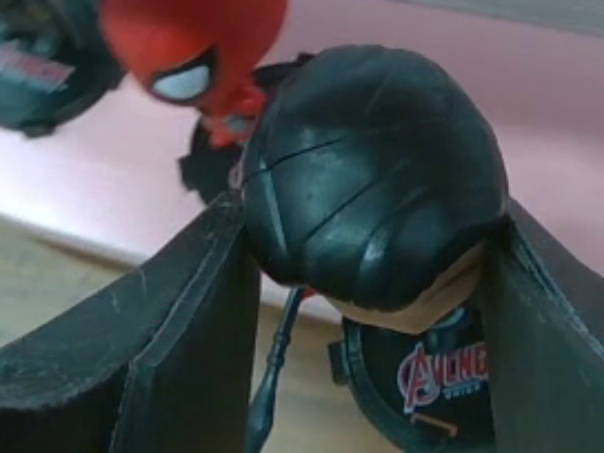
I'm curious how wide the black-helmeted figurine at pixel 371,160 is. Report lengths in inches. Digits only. 1.4
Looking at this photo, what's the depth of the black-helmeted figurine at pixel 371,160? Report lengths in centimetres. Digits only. 11.4
